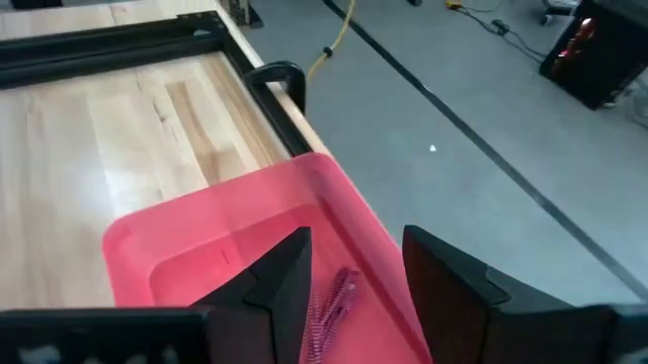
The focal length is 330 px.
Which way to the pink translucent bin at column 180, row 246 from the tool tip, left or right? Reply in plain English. Relative to my fingers, the pink translucent bin at column 180, row 246 is on my left.
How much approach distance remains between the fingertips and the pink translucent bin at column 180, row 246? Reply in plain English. Along the tool axis, the pink translucent bin at column 180, row 246 sits beyond the tool tip by 6.2 inches.
